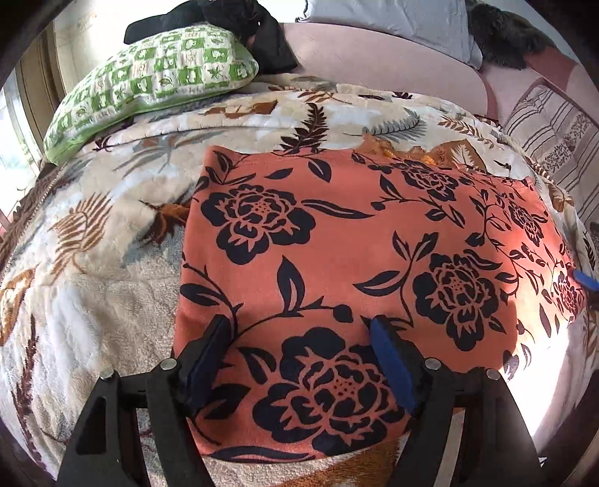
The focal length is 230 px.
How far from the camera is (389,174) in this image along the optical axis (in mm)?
192

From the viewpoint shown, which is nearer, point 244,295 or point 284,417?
point 284,417

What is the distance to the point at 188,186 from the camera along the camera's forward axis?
0.698 feet

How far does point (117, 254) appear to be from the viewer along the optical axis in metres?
0.155

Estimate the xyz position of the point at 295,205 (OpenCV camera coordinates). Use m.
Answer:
(-0.002, -0.037, 0.163)

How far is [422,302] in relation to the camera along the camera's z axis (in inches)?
4.86

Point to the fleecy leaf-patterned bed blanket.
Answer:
(94, 281)

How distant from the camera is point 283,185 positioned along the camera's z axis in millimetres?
178

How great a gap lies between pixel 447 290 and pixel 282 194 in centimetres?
13.7

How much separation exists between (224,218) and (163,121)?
0.292 metres

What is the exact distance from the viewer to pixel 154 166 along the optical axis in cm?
23.7

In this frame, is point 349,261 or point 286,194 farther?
point 286,194

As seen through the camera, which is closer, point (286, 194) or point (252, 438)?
point (252, 438)

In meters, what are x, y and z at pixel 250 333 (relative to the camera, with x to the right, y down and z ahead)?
(-0.025, 0.040, 0.113)

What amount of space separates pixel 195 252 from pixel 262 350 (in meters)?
0.074

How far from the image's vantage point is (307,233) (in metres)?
0.148

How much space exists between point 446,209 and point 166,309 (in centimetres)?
23.7

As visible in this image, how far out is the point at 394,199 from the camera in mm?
172
